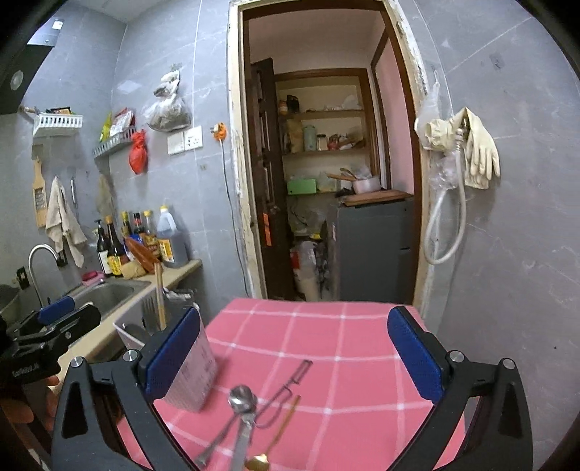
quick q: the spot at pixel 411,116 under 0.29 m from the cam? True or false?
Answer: False
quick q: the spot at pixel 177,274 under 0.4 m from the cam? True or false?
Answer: False
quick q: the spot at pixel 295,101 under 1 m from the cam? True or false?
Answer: False
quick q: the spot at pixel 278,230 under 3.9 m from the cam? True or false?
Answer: True
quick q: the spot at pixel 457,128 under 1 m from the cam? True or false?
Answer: True
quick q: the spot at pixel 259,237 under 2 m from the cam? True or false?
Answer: True
